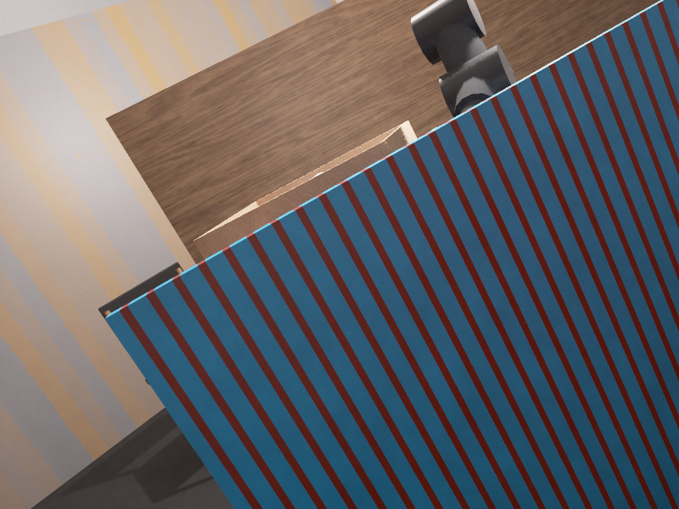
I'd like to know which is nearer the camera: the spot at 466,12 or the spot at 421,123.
spot at 466,12

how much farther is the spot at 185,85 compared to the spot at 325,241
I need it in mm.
947

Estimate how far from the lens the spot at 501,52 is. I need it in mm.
685

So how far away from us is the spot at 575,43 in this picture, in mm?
1693

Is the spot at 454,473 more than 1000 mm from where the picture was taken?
no

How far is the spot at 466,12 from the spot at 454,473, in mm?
607

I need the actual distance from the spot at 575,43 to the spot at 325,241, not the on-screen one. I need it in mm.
1649

